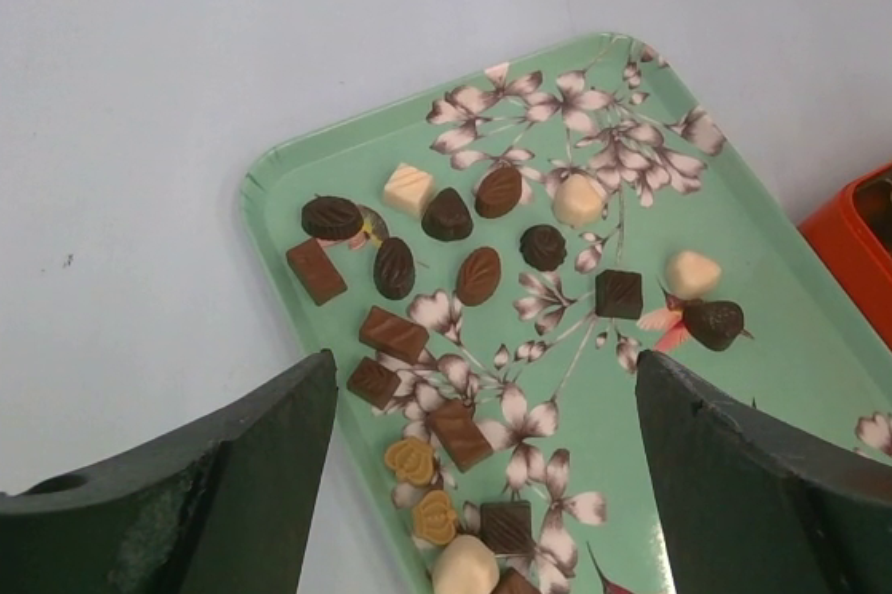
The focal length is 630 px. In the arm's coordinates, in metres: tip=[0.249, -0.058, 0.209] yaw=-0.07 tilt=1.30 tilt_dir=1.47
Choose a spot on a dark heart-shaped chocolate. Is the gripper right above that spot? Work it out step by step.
Dark heart-shaped chocolate: at (446, 216)
Going straight down, the gripper lands at: (452, 478)
Gap right in the image ≈ -0.007 m
Gap up in the image ≈ 0.149 m
Image right, in the arm's axes = (cos(yaw), sin(yaw)) = (cos(-0.07), sin(-0.07)) = (0.998, -0.070)
Image up, in the arm's axes = (-sin(yaw), cos(yaw)) = (0.070, 0.998)
Move = gap right × image right + gap up × image up = -0.007 × (0.998, -0.070) + 0.149 × (0.070, 0.998) = (0.003, 0.149) m
New position = tip + move = (0.249, -0.058) + (0.003, 0.149) = (0.252, 0.091) m
Length of the move = √(0.003² + 0.149²) = 0.149 m
Lined up (within 0.02 m)? 0.149 ≥ 0.02, so no
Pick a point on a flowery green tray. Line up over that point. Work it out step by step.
Flowery green tray: at (599, 107)
Going straight down, the gripper lands at: (452, 478)
Gap right in the image ≈ 0.098 m
Gap up in the image ≈ 0.251 m
Image right, in the arm's axes = (cos(yaw), sin(yaw)) = (cos(-0.07), sin(-0.07)) = (0.998, -0.070)
Image up, in the arm's axes = (-sin(yaw), cos(yaw)) = (0.070, 0.998)
Move = gap right × image right + gap up × image up = 0.098 × (0.998, -0.070) + 0.251 × (0.070, 0.998) = (0.115, 0.244) m
New position = tip + move = (0.249, -0.058) + (0.115, 0.244) = (0.364, 0.186) m
Length of the move = √(0.115² + 0.244²) = 0.270 m
Lined up before moving (within 0.02 m)? 0.270 ≥ 0.02, so no
